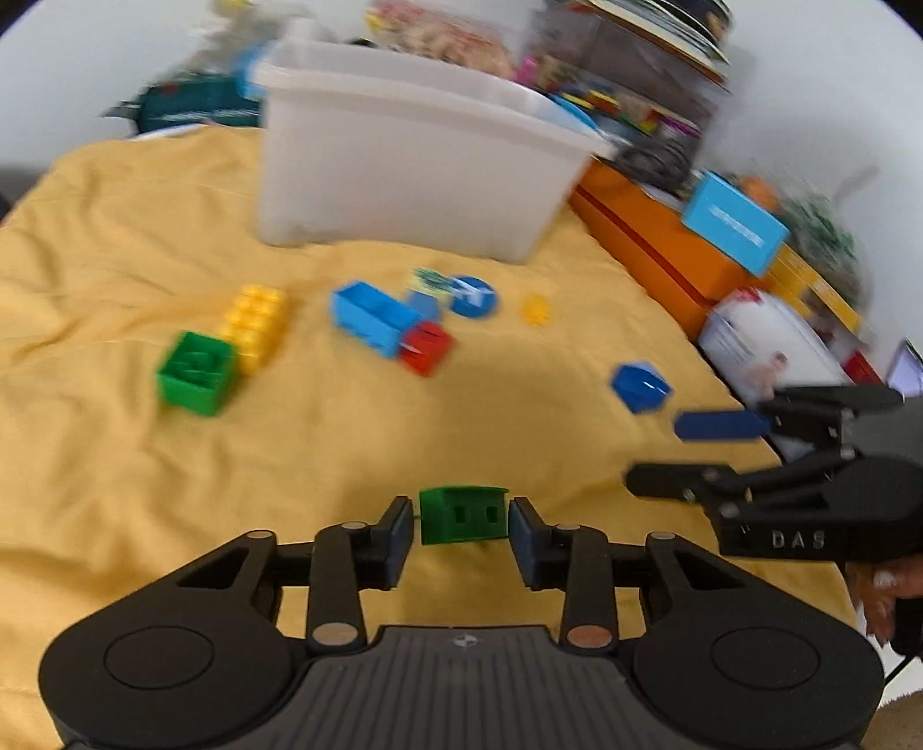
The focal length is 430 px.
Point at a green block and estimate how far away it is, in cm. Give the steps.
Position in the image: (453, 514)
Edges: (462, 486), (466, 541)
Span in the image = √((466 − 462)² + (541 − 486)²) = 55 px
Real span ≈ 1.9 cm
Depth = focal length × real span / span in the image = 430 × 1.9 / 55 = 14.9 cm
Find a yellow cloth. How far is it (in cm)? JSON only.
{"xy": [132, 246], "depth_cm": 22.2}
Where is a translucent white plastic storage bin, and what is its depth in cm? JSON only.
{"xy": [379, 144], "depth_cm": 23.4}
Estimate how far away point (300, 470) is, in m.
0.17
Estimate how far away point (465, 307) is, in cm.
27.8
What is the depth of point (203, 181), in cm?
28.4
